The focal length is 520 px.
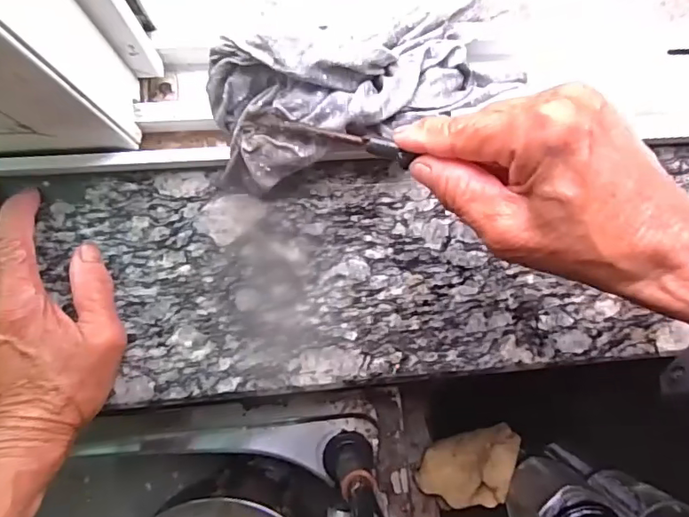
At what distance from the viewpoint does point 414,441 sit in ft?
1.484

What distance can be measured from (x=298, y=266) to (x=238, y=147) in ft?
0.261

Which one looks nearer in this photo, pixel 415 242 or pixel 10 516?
pixel 10 516

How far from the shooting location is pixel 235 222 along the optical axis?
1.046 ft

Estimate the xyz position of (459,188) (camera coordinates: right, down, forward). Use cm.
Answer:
(4.8, -2.9, 21.5)

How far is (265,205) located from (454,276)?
0.411 ft

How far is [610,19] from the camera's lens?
383mm

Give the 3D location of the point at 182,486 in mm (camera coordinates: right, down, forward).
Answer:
(-173, 241, 583)

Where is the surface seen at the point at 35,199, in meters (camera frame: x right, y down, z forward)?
(-0.177, -0.035, 0.303)

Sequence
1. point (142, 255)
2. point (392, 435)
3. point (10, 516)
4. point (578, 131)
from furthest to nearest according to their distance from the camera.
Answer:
point (392, 435), point (142, 255), point (10, 516), point (578, 131)

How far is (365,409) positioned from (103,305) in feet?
0.795

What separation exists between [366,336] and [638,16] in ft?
1.054

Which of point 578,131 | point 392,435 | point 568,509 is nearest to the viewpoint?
point 578,131

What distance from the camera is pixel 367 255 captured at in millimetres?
326

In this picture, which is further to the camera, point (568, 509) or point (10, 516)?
point (568, 509)

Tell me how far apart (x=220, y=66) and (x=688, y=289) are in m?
0.241

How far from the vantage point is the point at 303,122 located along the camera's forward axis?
0.275m

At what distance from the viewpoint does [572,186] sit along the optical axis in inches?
7.13

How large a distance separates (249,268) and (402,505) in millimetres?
257

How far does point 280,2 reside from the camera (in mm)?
364

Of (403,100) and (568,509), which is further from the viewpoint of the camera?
(568,509)

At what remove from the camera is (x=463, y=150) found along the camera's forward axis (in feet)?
0.682

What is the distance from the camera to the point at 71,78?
0.218 m
